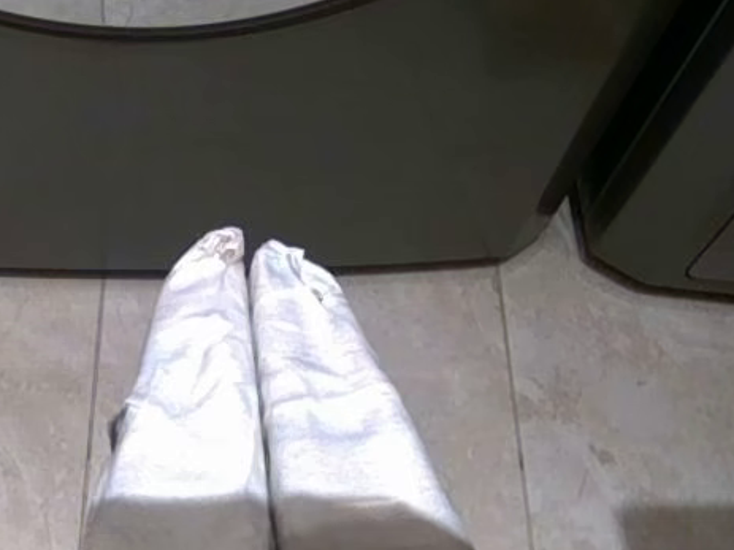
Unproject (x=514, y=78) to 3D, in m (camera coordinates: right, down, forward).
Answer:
(0.091, -0.126, 0.719)

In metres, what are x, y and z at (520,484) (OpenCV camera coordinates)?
(0.115, 0.162, 0.835)

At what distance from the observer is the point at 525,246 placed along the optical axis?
0.934m

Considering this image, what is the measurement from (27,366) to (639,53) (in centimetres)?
49.9

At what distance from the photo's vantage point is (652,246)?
0.892m

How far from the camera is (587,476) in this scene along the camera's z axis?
84.9 cm

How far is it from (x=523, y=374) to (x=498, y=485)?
10.1cm

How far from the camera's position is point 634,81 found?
0.774 meters

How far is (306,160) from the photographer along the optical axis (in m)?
0.755

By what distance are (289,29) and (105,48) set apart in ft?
0.367

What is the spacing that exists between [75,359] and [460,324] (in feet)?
1.049

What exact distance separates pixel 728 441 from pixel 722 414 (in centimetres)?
2.4

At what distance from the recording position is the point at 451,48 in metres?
0.682

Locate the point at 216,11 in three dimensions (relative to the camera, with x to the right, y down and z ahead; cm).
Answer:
(-8.8, -15.2, 61.0)

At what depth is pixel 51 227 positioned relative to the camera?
0.787 metres

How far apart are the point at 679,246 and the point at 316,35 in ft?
1.242

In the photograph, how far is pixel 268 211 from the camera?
803 millimetres

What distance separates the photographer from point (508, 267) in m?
0.938
